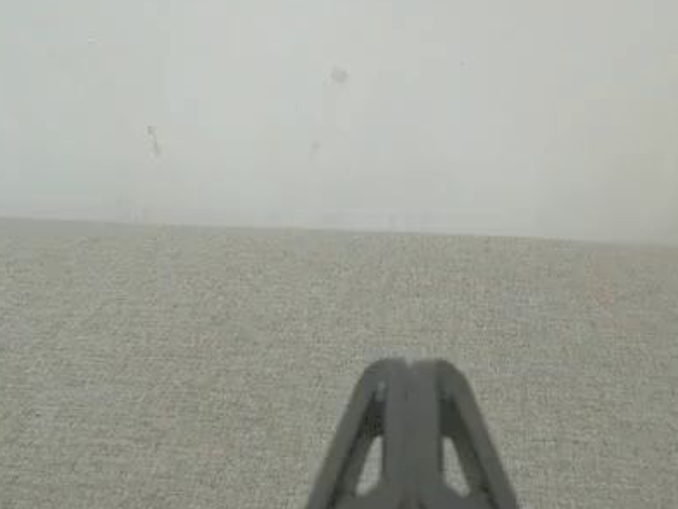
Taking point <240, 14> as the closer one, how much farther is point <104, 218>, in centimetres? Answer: about 9.7 centimeters
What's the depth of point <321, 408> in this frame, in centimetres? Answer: about 29.9 centimeters
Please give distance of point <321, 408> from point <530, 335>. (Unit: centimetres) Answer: about 9.3 centimeters
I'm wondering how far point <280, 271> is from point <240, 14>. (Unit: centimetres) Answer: about 19.8 centimeters
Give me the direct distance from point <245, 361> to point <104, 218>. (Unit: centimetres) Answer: about 32.3 centimeters
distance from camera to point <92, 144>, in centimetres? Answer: about 58.4 centimeters
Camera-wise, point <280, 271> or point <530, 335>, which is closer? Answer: point <530, 335>
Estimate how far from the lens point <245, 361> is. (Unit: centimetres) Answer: about 32.5 centimeters
